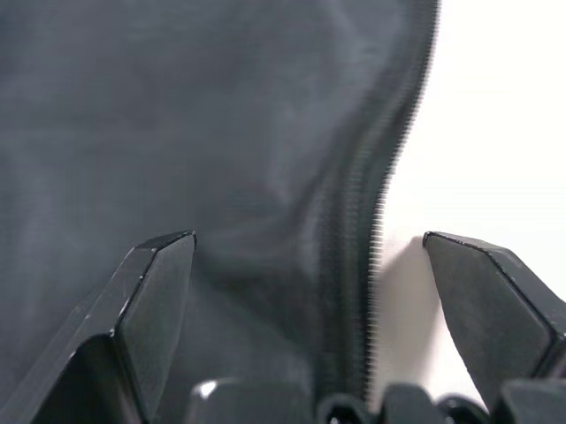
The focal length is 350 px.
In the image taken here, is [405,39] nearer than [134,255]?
No

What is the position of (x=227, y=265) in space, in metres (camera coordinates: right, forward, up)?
(-0.017, 0.105, -0.016)

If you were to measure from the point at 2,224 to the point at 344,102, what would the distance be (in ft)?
0.425

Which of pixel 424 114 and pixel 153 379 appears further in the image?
pixel 424 114

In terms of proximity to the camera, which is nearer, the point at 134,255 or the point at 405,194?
the point at 134,255

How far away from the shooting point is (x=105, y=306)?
0.203 feet

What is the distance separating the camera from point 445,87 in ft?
0.380

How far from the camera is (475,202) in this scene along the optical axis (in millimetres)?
107

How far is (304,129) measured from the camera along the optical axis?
4.72 inches

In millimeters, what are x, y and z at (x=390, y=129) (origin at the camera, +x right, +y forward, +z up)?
(35, 112, 27)

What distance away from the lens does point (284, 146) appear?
0.119 m

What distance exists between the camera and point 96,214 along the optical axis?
12.3 centimetres

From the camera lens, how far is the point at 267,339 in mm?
101

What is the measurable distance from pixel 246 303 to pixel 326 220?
35mm

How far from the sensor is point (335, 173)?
0.111m

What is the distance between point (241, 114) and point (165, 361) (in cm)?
8.7

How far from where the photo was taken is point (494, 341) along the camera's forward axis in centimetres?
7.1

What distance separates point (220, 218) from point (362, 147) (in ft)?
0.166

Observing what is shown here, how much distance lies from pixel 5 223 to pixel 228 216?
8.4cm

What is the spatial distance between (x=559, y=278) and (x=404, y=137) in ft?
0.201

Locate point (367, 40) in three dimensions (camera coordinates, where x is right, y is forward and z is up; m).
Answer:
(0.030, 0.123, 0.062)
